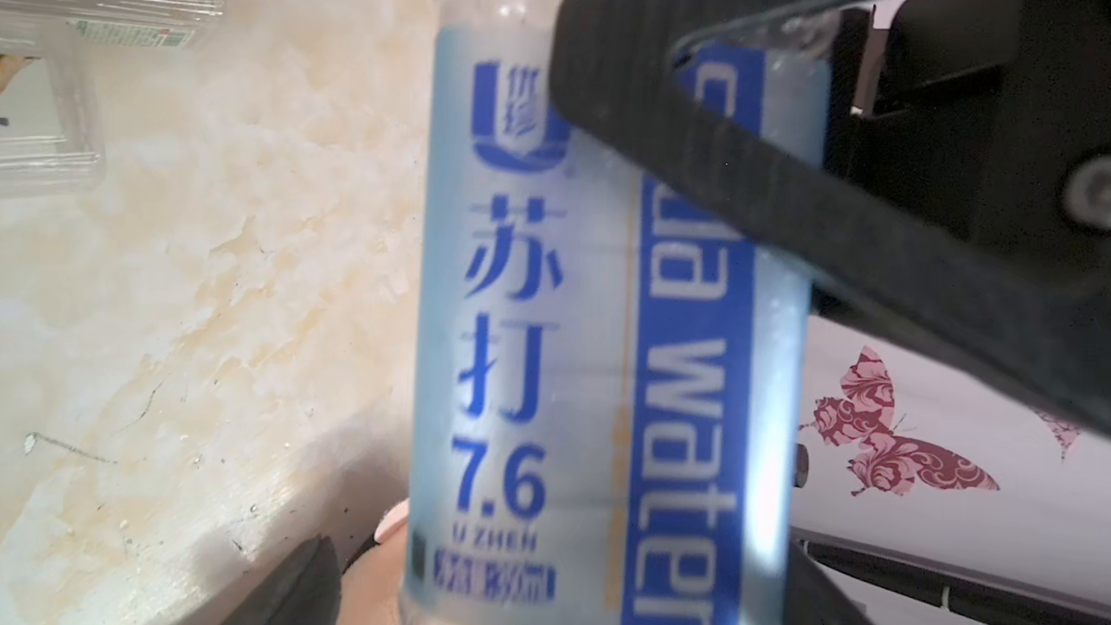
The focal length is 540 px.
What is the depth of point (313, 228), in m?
0.322
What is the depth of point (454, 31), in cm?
7.6
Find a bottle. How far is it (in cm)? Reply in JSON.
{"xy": [612, 333], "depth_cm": 7.2}
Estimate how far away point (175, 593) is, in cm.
26.0
